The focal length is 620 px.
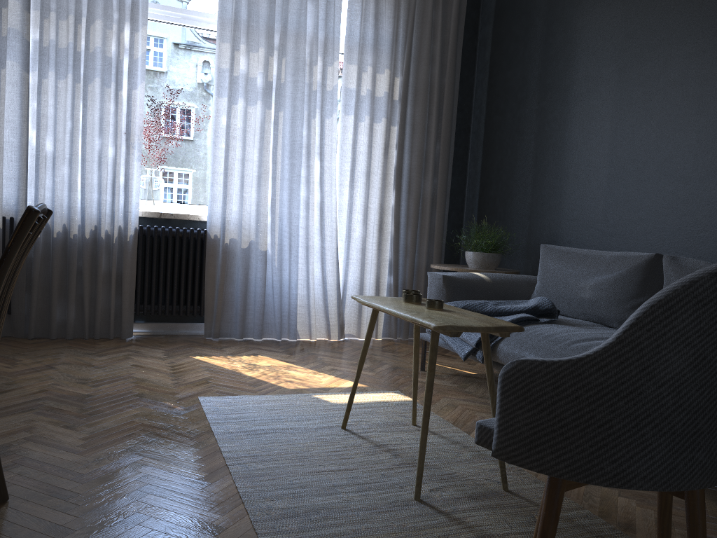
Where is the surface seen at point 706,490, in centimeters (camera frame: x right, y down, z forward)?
(119, 72, 212)

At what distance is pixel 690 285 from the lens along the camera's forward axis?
1106 mm

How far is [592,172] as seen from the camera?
3.71 m

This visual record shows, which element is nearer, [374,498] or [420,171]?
[374,498]

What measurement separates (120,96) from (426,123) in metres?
2.13

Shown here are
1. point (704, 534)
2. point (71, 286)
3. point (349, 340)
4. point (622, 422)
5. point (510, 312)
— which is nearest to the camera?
point (622, 422)

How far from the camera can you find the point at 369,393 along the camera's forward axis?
308 centimetres

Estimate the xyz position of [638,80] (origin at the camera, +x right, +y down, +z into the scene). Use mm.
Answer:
(1532, -1084, 3401)

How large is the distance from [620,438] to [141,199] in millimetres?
3673

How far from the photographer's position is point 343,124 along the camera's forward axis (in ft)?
14.5

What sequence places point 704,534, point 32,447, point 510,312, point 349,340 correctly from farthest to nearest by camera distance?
point 349,340 → point 510,312 → point 32,447 → point 704,534

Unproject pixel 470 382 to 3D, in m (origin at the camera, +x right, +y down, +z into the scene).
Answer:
(0.63, 0.58, 3.49)

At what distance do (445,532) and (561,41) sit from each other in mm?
3393

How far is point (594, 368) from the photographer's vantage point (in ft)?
3.79

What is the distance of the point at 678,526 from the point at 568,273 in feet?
5.47

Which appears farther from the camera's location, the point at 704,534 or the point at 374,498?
the point at 374,498

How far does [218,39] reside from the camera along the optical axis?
13.4 ft

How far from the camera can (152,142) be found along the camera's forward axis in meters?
4.09

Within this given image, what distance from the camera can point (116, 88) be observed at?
3854 mm

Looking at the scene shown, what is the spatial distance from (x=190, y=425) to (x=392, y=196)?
2626 millimetres

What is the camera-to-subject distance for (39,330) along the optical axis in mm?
3874

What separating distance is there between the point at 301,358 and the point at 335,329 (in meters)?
0.70

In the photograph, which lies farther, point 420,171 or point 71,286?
point 420,171
